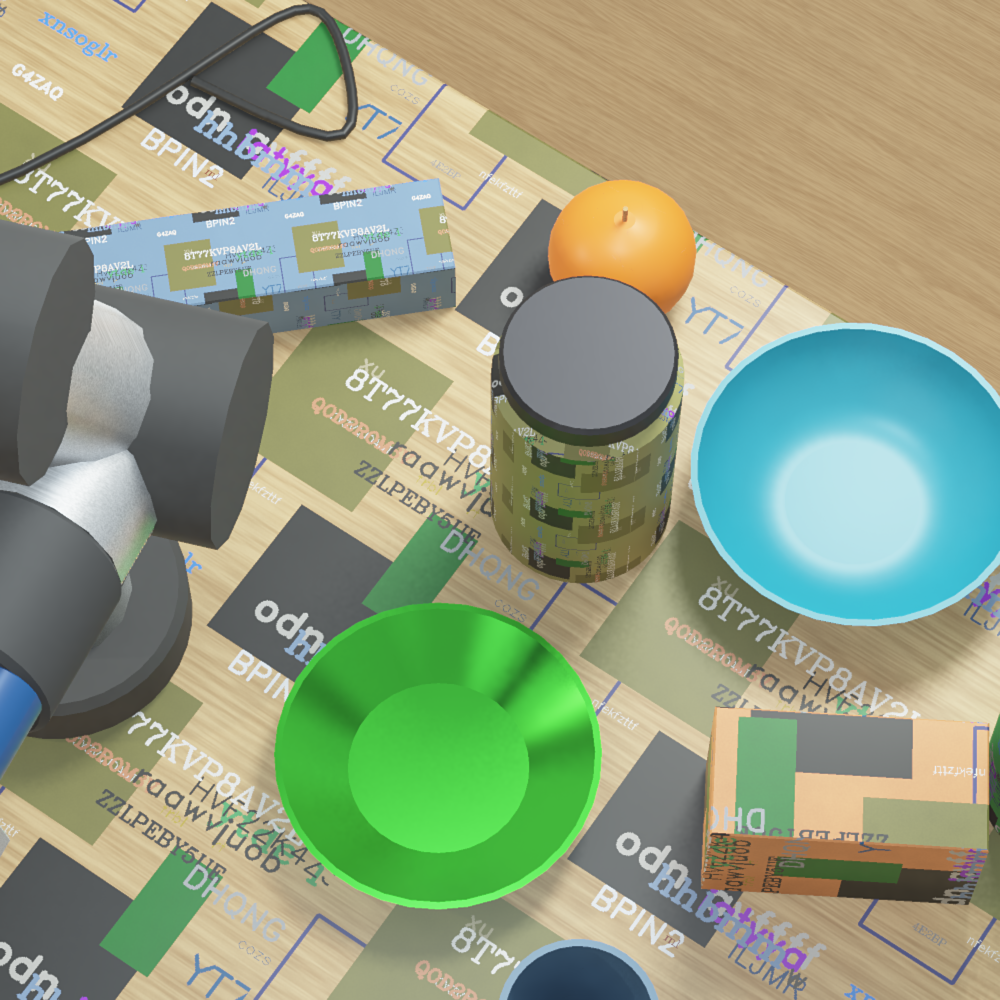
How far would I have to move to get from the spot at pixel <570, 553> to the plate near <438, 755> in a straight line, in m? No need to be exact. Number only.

0.1

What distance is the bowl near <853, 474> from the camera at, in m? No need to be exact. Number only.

1.7

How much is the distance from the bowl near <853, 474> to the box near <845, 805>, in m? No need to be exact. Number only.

0.2

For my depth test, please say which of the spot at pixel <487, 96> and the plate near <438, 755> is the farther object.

spot at pixel <487, 96>

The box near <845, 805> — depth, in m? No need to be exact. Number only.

1.5

